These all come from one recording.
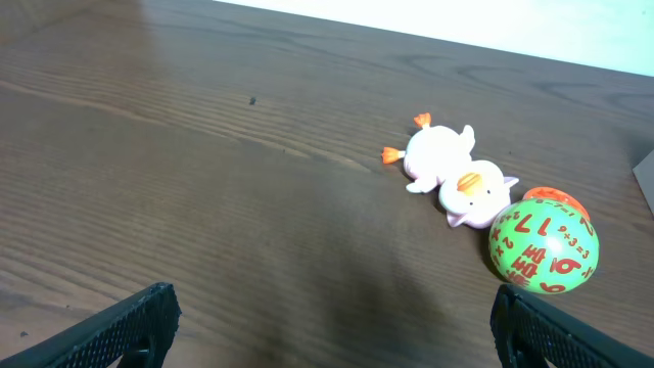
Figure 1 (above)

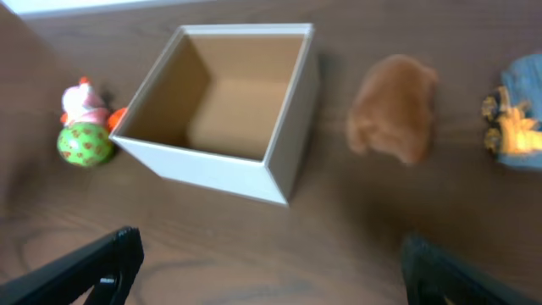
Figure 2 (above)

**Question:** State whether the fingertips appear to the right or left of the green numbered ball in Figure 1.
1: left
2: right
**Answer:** 1

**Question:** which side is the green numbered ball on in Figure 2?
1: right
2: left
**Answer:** 2

